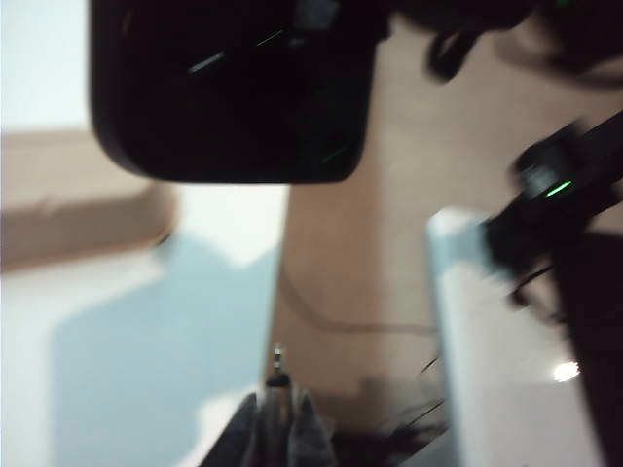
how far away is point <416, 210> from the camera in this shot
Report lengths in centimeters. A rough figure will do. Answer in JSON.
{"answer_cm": 163}

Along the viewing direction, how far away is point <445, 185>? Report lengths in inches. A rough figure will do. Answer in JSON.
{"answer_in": 70}

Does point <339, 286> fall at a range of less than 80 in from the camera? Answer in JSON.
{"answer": true}

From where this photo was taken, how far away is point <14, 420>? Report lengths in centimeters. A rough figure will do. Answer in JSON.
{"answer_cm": 28}

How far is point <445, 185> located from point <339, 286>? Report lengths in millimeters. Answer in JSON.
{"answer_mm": 712}

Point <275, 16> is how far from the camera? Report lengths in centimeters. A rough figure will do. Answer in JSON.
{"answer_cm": 10}

